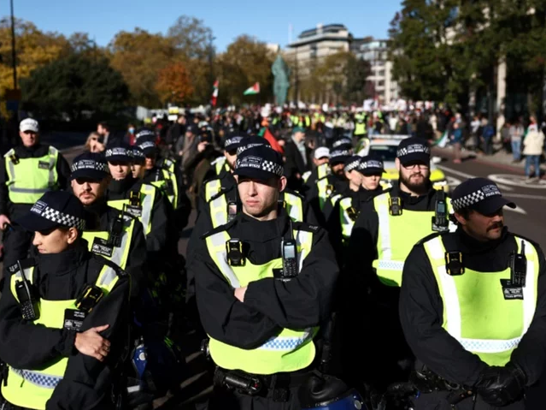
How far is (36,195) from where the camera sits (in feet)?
27.9

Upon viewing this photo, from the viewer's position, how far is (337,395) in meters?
3.73

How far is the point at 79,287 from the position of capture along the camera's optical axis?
3809mm

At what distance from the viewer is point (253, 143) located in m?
6.71

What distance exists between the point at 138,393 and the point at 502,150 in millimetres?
36422

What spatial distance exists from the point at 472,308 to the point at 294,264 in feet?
2.94

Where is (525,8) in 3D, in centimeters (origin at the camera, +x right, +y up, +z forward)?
(1005, 781, 3096)

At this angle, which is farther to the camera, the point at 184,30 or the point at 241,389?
the point at 184,30

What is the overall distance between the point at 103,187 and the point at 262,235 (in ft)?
7.08

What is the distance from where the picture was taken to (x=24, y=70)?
246 feet

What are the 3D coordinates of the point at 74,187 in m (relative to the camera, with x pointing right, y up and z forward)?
(-1.44, 0.12, 5.61)

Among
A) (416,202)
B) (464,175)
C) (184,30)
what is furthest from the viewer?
(184,30)

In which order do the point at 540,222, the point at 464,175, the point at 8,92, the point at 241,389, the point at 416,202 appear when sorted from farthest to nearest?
the point at 8,92, the point at 464,175, the point at 540,222, the point at 416,202, the point at 241,389

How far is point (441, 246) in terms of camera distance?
12.8ft

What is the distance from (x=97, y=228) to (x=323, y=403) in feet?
7.67

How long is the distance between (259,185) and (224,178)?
344 cm

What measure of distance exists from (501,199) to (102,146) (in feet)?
29.8

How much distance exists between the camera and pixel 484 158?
3528 cm

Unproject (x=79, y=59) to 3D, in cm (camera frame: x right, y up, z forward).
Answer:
(-1816, 1360, 7228)

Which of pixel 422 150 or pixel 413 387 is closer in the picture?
pixel 413 387

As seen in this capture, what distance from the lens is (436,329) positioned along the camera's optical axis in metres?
3.71

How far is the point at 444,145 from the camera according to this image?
40.9 metres

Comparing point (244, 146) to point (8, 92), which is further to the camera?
point (8, 92)
